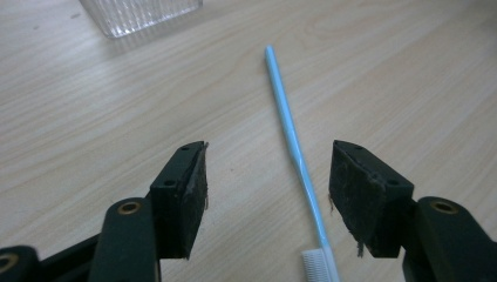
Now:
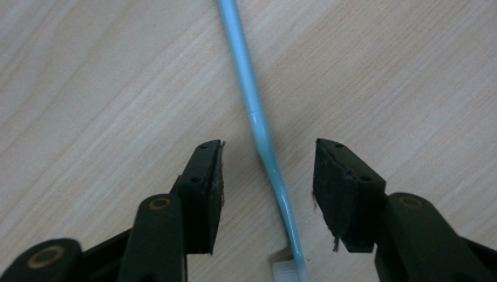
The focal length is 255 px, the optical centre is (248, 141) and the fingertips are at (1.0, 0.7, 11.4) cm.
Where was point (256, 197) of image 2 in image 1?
[286, 195]
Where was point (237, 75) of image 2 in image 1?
[279, 115]
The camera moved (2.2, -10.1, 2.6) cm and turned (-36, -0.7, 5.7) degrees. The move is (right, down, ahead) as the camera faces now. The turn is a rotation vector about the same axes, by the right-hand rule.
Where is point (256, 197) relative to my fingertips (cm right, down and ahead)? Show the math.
Same point in image 1: (286, 195)
Lens distortion: small
Corrected for the turn = (286, 195) rotated by (36, 0.7, -5.7) degrees = (289, 23)
Parallax in y = 23 - 197 = -174 px
Pixels from centre = 23 - 141 = -118 px
Depth = (focal length * move down - pixels from centre * move ahead) / parallax = (255 * (-10.1) - (-118) * 2.6) / (-174) = (-2575.5 - (-306.8)) / (-174) = -2268.7 / (-174) = 13.0 cm
Right of the camera = (x - centre x) * depth / focal length = (256 - 248) * 13.0 / 255 = 0.4 cm
Down from the camera = (y - centre y) * depth / focal length = (197 - 141) * 13.0 / 255 = 2.9 cm
From the fingertips = (right, down, depth) - fingertips = (0.4, 2.9, 13.0) - (1.0, 0.7, 11.4) = (-0.6, 2.2, 1.6) cm
Is that point where the fingertips would close? no
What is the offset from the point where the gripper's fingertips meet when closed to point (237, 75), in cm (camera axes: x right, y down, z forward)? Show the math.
Same point in image 1: (279, 115)
Lens distortion: small
Corrected for the turn = (279, 115) rotated by (36, 0.7, -5.7) degrees = (280, -92)
Parallax in y = -92 - 75 = -167 px
Pixels from centre = -92 - 141 = -233 px
Depth = (focal length * move down - pixels from centre * move ahead) / parallax = (255 * (-10.1) - (-233) * 2.6) / (-167) = (-2575.5 - (-605.8)) / (-167) = -1969.7 / (-167) = 11.8 cm
Right of the camera = (x - centre x) * depth / focal length = (237 - 248) * 11.8 / 255 = -0.5 cm
Down from the camera = (y - centre y) * depth / focal length = (75 - 141) * 11.8 / 255 = -3.1 cm
From the fingertips = (right, down, depth) - fingertips = (-0.5, -3.1, 11.8) - (1.0, 0.7, 11.4) = (-1.5, -3.8, 0.4) cm
Is that point where the fingertips would close? no
